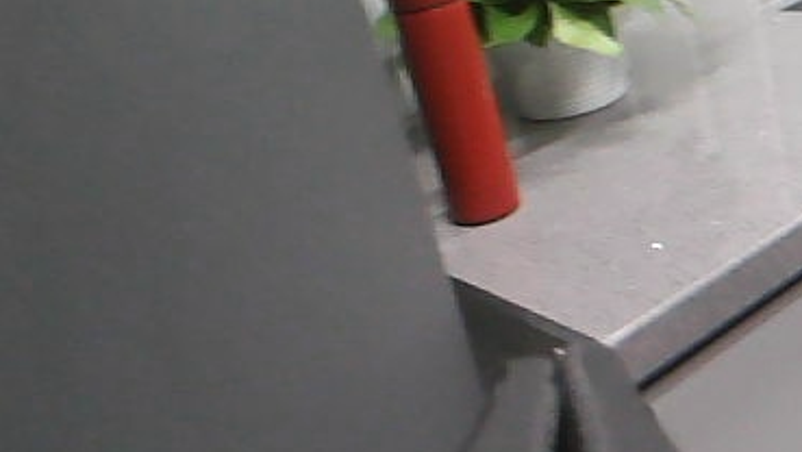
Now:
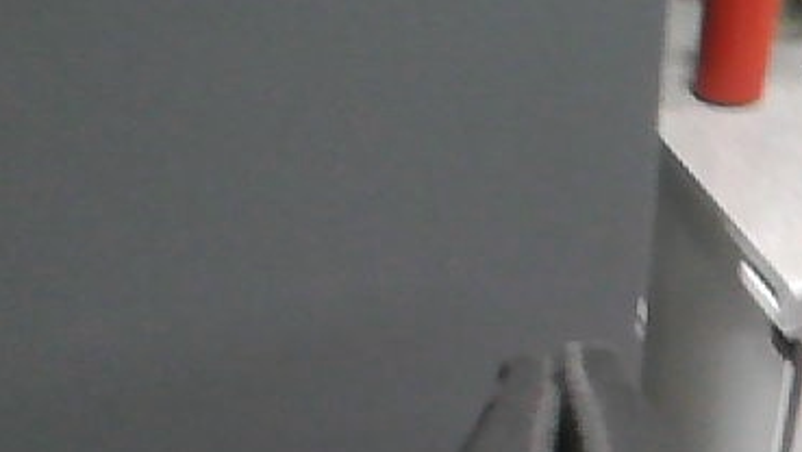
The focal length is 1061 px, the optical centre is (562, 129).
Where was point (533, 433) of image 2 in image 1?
on the gripper
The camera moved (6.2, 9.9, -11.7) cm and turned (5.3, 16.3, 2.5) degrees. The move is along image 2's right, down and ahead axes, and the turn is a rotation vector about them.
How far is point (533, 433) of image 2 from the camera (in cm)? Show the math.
Same point in image 1: it moves with the camera, so can't triangulate
Estimated depth ≈ 9.4 cm
